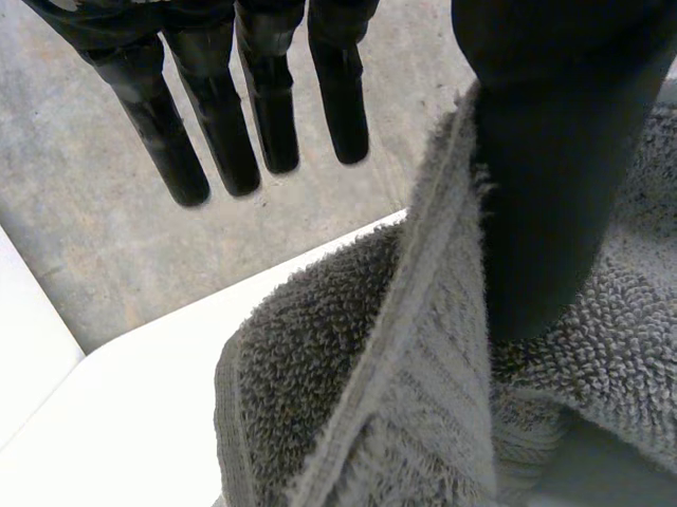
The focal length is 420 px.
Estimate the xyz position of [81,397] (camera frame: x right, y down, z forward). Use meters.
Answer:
(-0.313, 0.171, 0.500)

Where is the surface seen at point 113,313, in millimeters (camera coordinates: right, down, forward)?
(-361, 90, 660)

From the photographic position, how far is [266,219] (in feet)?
2.213

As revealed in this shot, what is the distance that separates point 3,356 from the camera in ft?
1.621

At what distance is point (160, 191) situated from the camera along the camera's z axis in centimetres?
63.5

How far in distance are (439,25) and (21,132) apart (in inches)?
25.43

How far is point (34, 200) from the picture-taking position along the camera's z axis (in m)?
0.603

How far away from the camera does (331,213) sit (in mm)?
694

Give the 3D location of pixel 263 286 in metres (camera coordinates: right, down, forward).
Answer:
(-0.113, 0.045, 0.625)

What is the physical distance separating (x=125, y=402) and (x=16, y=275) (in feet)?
0.941

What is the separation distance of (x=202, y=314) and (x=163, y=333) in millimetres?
62

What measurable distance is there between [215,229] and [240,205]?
0.184ft

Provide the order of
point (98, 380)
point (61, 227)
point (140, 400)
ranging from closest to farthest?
point (140, 400) < point (98, 380) < point (61, 227)

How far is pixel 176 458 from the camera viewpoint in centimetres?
33.3

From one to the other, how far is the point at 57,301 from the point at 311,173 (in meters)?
0.443

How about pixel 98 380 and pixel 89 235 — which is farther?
pixel 89 235

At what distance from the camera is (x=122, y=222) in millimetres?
633

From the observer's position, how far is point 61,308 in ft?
2.104

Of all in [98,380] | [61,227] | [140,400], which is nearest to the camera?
[140,400]

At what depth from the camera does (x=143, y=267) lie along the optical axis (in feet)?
2.144

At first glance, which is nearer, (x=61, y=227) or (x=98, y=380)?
(x=98, y=380)

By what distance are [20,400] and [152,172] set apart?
34.3 cm

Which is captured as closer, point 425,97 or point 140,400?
point 140,400
